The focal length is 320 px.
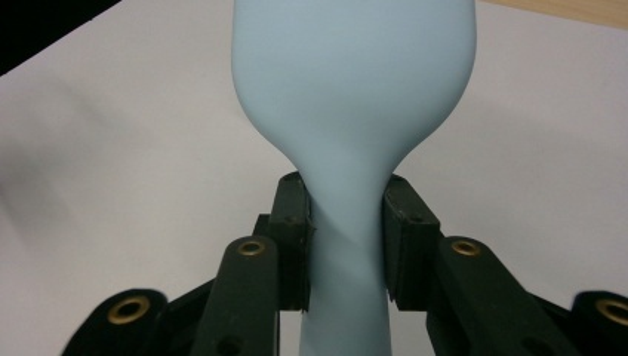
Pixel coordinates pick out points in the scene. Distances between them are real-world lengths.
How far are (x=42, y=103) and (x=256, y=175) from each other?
0.298 meters

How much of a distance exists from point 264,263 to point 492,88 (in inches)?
10.48

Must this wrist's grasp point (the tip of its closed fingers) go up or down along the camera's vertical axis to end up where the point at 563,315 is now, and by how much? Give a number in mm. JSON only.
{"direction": "down", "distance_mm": 20}

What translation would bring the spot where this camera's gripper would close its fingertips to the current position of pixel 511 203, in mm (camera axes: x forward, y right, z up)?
(95, 119, -11)

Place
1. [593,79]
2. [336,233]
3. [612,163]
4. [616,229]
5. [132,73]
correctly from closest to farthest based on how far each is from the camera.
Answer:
[336,233] → [616,229] → [612,163] → [593,79] → [132,73]

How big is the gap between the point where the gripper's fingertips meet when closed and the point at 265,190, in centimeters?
14.3

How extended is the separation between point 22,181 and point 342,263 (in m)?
0.356

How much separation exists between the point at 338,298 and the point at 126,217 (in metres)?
0.233

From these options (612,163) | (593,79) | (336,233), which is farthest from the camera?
(593,79)

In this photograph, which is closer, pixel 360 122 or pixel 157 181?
pixel 360 122

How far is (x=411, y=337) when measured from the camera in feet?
0.584

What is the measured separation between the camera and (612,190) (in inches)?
7.86

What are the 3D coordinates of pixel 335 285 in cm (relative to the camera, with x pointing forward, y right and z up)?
(8.6, 0.6, -2.9)

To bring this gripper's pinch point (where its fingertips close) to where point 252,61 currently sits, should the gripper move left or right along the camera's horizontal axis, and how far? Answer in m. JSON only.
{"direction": "left", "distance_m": 0.023}

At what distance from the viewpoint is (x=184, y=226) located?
0.799 feet

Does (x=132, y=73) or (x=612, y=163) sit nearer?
(x=612, y=163)

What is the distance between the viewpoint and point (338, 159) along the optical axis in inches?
2.89

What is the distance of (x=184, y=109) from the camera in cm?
31.5

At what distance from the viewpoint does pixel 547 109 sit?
0.787ft

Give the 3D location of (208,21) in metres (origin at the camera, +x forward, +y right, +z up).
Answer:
(0.394, -0.129, 0.192)

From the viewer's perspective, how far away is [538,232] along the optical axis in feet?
0.639

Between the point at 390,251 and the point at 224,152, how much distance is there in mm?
221

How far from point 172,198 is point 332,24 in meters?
0.231

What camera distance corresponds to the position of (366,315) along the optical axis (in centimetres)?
8.4

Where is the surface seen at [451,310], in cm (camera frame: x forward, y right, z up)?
(6.5, 2.8, -2.7)

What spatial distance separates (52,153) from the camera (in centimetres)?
31.6

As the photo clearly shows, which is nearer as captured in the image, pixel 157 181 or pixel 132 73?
pixel 157 181
